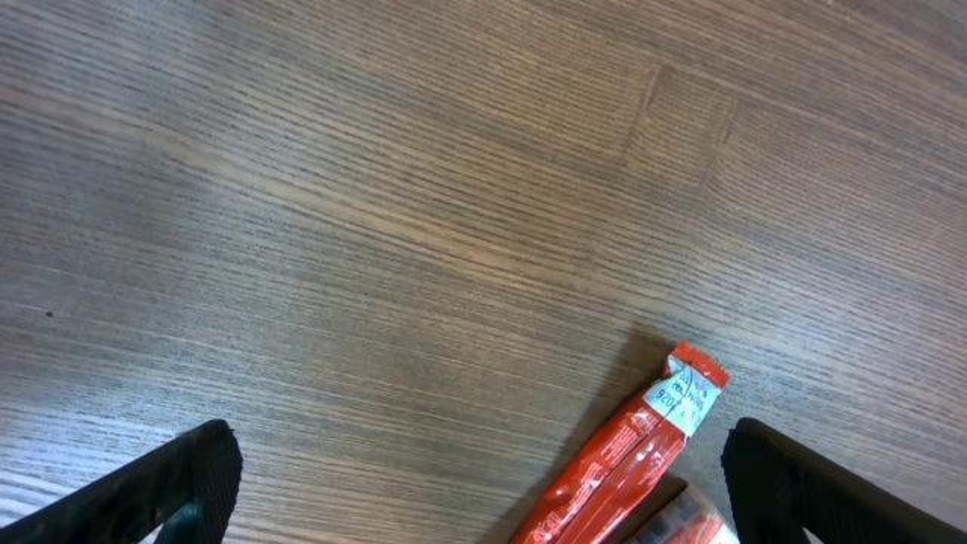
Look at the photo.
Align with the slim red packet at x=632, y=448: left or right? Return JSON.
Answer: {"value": "right"}
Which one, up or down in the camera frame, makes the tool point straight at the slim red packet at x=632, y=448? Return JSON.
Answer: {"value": "down"}
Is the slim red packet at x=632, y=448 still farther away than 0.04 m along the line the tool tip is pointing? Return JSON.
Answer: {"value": true}
